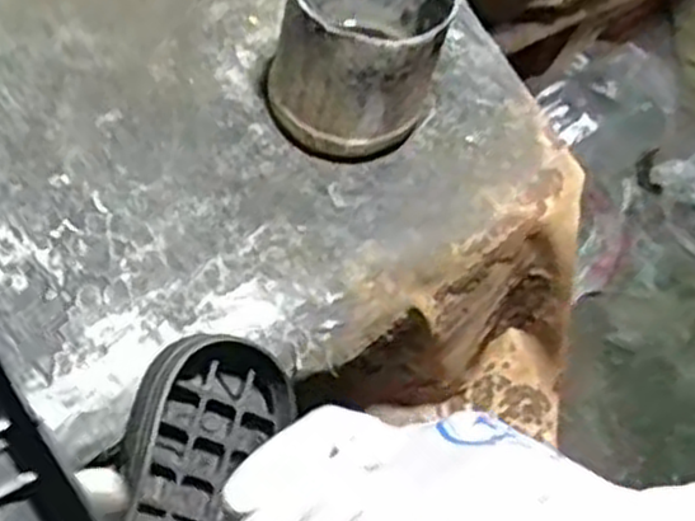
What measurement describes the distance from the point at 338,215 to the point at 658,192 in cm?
87.7

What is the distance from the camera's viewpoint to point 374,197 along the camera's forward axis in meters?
0.551

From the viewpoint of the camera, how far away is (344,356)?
51.1cm

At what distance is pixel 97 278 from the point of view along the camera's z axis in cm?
48.5

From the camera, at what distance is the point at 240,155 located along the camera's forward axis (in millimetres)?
550

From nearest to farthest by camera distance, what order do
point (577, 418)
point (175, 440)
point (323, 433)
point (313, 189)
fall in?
point (323, 433) < point (175, 440) < point (313, 189) < point (577, 418)

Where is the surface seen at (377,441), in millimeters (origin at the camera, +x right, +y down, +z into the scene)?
(9, 54, 277)

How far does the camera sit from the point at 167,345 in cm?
47.2

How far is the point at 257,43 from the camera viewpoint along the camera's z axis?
0.608 meters

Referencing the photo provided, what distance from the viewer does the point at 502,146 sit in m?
0.591

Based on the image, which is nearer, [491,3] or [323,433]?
[323,433]

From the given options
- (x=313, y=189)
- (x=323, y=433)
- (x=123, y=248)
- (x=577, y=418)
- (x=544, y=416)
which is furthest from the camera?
(x=577, y=418)

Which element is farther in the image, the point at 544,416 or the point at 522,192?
the point at 544,416

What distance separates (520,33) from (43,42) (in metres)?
0.696

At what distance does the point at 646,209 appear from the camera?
51.02 inches

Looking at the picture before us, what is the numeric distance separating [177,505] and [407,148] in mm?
260

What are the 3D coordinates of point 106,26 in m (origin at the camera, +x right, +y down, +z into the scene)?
(-0.152, -0.146, 0.594)

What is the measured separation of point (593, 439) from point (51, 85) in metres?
0.853

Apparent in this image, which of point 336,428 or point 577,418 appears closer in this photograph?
point 336,428

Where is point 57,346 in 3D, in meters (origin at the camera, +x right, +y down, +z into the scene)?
(-0.147, 0.043, 0.460)

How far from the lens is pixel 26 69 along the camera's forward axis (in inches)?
22.11

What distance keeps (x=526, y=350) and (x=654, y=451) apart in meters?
0.629

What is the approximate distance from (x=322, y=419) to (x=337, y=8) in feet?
1.160
